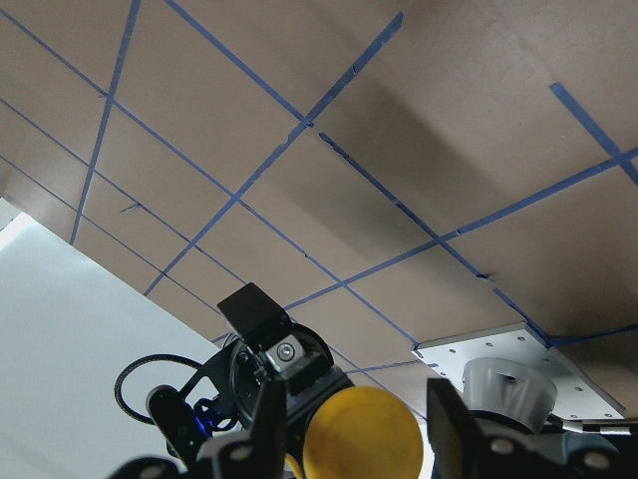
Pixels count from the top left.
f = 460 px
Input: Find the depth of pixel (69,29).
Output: 25 in
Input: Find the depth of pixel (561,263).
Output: 22 in
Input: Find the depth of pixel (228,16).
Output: 20 in
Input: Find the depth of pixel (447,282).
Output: 27 in
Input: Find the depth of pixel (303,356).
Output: 12 in
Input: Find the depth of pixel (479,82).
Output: 17 in
